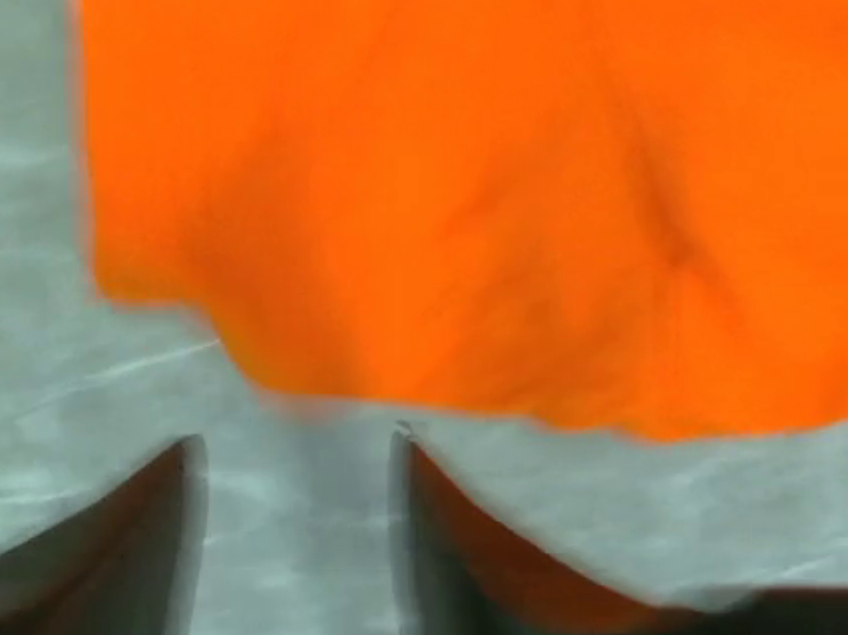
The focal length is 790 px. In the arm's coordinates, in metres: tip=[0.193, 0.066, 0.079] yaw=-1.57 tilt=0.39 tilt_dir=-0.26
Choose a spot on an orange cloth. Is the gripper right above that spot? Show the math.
Orange cloth: pixel (570, 154)
Going straight down, the gripper lands at: (279, 306)
Error right in the image ≈ 0.073 m
Error up in the image ≈ 0.039 m
Image right, in the arm's axes = (cos(yaw), sin(yaw)) = (cos(-1.57), sin(-1.57)) = (0.001, -1.000)
Image up, in the arm's axes = (-sin(yaw), cos(yaw)) = (1.000, 0.001)
Move = error right * image right + error up * image up = 0.073 * (0.001, -1.000) + 0.039 * (1.000, 0.001) = (0.039, -0.073) m
Goal = tip + move = (0.193, 0.066) + (0.039, -0.073) = (0.232, -0.007) m
Length of the move = sqrt(0.039^2 + (-0.073)^2) = 0.083 m
Lined up (within 0.02 m)? 0.083 >= 0.02, so no
